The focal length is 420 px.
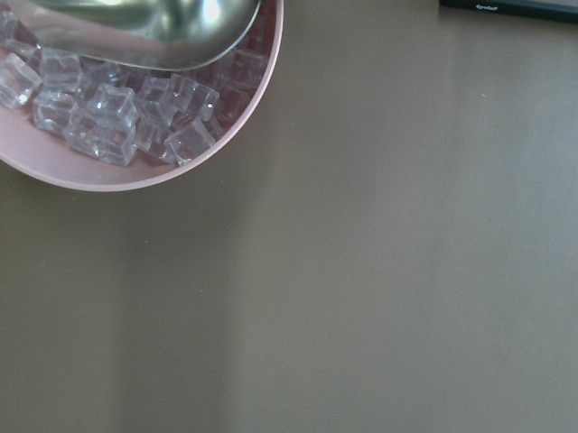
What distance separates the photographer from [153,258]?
329 mm

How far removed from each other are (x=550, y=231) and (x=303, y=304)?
20.4cm

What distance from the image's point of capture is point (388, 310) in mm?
332

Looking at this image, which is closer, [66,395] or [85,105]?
[85,105]

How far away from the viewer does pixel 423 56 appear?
32.3 centimetres

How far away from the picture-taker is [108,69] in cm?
27.8

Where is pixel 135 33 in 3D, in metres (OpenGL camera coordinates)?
(-0.088, 0.104, -0.238)

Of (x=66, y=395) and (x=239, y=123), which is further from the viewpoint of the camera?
(x=66, y=395)

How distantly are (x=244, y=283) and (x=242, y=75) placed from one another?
0.157 metres

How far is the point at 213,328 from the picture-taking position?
1.090 ft

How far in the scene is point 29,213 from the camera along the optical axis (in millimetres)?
327

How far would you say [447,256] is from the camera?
1.084ft

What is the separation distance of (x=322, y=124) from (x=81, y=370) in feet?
0.897

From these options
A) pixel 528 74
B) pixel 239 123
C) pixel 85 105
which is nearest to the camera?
pixel 239 123

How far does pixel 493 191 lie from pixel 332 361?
185 millimetres

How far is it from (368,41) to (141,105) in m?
0.177

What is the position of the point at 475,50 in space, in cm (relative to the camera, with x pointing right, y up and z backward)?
(14.3, 12.7, -32.3)

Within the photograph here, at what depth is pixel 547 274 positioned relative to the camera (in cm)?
33.2

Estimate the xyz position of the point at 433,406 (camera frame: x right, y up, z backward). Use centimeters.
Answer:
(11.6, -15.4, -33.6)

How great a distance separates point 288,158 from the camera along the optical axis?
32.6 cm

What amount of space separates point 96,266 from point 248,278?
120mm

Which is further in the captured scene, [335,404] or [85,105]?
[335,404]

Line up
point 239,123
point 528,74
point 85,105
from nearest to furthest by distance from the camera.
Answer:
point 239,123 < point 85,105 < point 528,74
